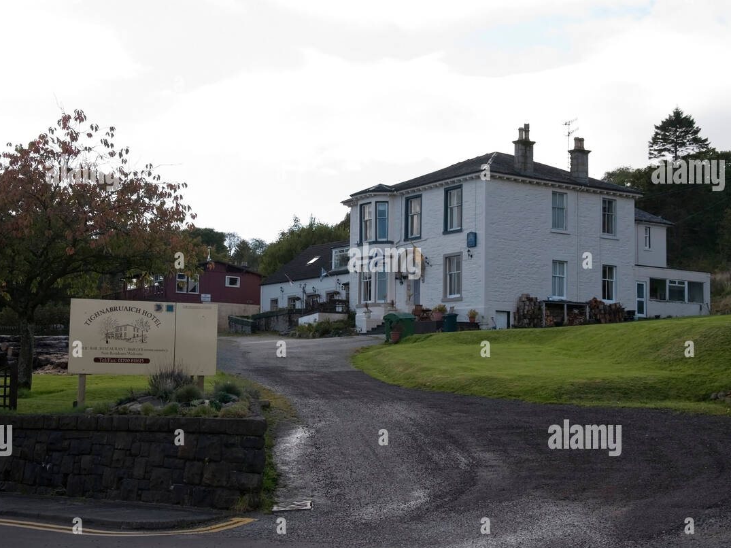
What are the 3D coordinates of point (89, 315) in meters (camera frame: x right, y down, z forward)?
(-5.34, 0.81, 17.80)

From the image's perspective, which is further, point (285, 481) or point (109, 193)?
point (109, 193)

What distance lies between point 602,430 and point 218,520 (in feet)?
24.9

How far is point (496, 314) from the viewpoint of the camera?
39.5m

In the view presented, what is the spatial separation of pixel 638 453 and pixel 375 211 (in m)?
30.4

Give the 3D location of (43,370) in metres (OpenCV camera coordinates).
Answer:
(-10.05, 3.03, 28.76)

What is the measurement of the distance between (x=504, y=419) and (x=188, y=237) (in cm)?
935

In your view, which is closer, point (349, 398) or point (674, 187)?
point (349, 398)

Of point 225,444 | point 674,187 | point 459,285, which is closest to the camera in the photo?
point 225,444

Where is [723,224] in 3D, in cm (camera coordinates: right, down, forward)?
(3024, -416, 7675)

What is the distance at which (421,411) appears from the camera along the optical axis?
2008 cm

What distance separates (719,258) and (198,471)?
229 ft

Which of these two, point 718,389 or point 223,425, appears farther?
point 718,389

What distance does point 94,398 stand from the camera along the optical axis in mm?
19367

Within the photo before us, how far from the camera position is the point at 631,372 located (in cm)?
2346

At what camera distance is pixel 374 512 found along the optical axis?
12816 mm

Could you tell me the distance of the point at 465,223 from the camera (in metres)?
40.5

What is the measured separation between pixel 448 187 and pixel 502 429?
2506 centimetres

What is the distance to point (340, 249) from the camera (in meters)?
58.5

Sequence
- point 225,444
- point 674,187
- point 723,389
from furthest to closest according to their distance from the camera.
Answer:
point 674,187
point 723,389
point 225,444

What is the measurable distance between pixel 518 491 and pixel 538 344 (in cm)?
1829

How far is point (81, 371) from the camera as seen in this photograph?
695 inches

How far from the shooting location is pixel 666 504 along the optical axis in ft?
38.7
